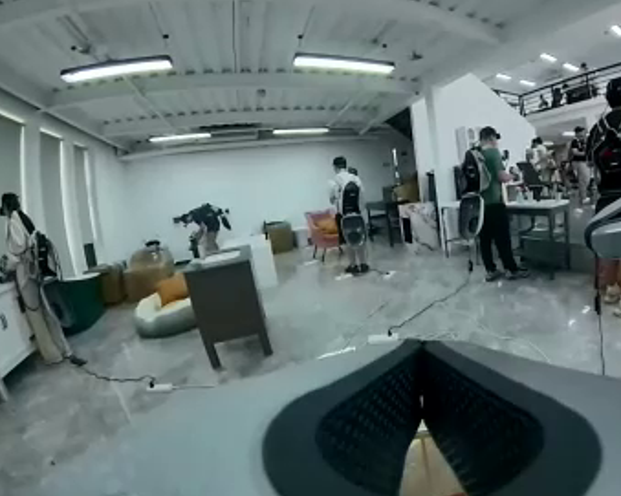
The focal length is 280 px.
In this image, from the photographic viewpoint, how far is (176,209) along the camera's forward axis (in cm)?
581.3

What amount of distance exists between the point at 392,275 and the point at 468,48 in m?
3.20

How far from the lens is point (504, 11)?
1714 mm

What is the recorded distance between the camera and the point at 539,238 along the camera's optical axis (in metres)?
2.36

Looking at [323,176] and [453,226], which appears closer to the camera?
[453,226]

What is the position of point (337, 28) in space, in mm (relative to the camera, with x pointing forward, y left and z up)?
(2453, -128, 2323)

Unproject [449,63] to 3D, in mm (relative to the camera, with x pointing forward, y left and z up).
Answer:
(2977, -1779, 2611)

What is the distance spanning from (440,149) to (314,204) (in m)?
3.14

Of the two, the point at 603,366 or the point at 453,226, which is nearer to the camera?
the point at 603,366

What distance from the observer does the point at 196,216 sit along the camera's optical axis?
588.9cm

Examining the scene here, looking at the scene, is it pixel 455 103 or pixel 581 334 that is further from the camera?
pixel 455 103

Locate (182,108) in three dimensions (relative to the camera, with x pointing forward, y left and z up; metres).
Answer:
(4.704, 2.415, 2.339)

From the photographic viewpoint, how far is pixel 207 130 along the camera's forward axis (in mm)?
5426

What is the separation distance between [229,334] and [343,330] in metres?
0.90

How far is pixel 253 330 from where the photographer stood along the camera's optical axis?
2.18 metres

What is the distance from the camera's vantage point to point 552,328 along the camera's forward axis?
1.43 m

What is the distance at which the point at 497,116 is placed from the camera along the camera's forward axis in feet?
15.30

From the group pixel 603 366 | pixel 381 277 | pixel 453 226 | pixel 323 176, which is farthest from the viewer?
pixel 323 176

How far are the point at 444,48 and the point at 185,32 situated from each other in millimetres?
3034

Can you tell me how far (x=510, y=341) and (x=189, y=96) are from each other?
5.20 metres

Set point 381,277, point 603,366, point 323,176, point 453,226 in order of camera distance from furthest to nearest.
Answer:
point 323,176
point 453,226
point 381,277
point 603,366

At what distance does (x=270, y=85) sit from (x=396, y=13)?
2.17m

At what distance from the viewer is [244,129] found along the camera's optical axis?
562.5 cm
